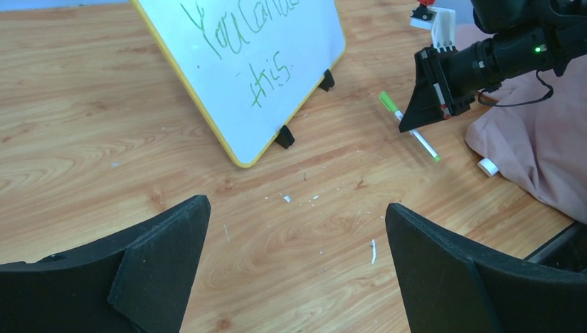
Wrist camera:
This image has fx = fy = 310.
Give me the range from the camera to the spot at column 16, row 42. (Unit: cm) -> 47.7 cm
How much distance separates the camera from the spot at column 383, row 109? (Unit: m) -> 0.559 m
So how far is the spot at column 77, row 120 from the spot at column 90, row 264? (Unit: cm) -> 45.0 cm
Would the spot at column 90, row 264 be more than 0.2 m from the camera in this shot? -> No
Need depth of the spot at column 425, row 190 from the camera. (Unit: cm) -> 48.0 cm
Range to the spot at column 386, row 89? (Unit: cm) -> 58.9 cm
